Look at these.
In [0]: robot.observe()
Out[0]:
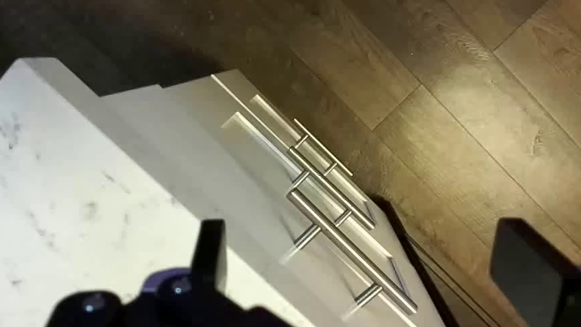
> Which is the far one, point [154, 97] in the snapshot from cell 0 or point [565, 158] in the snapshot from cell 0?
point [565, 158] in the snapshot from cell 0
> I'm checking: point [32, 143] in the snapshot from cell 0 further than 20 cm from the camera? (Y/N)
Y
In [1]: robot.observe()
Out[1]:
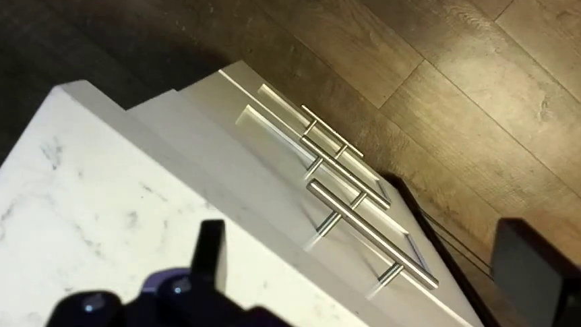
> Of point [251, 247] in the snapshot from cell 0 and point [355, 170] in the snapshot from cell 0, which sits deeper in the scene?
point [355, 170] in the snapshot from cell 0
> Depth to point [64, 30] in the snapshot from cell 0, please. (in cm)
112.8 cm
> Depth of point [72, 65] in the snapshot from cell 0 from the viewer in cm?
114.4 cm
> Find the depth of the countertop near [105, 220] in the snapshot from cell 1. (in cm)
29.0 cm
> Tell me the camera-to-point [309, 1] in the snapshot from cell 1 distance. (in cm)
112.2 cm
